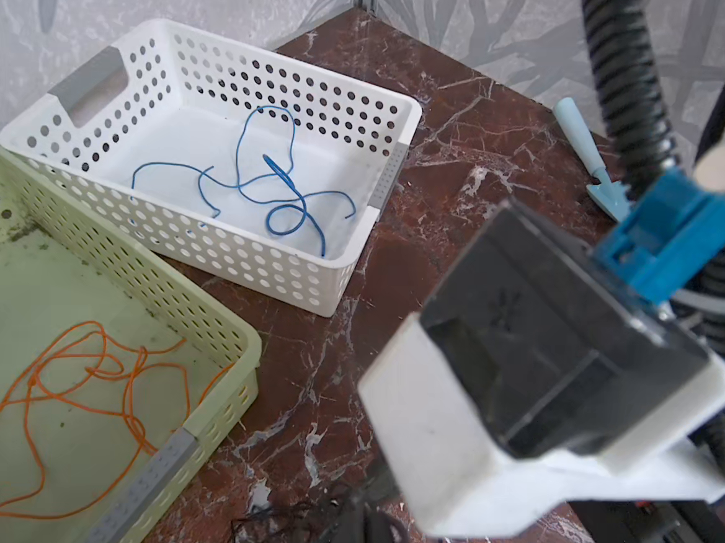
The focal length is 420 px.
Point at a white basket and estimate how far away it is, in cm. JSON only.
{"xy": [328, 289], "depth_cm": 32.4}
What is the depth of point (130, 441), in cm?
29.5
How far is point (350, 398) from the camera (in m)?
0.330
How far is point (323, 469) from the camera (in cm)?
30.1
